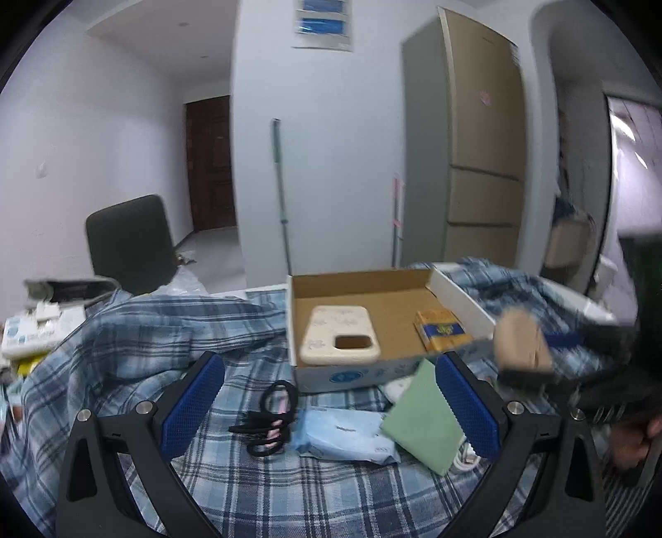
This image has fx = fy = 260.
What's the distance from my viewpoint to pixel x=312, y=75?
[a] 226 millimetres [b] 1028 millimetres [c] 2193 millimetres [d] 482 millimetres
[b] 1028 millimetres
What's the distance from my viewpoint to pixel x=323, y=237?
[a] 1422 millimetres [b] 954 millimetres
[a] 1422 millimetres
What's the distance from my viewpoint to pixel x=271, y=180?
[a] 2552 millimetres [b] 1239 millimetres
[b] 1239 millimetres
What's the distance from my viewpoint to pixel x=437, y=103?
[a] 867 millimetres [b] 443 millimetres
[a] 867 millimetres
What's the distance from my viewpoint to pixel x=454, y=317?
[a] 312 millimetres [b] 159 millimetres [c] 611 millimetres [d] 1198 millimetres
[a] 312 millimetres
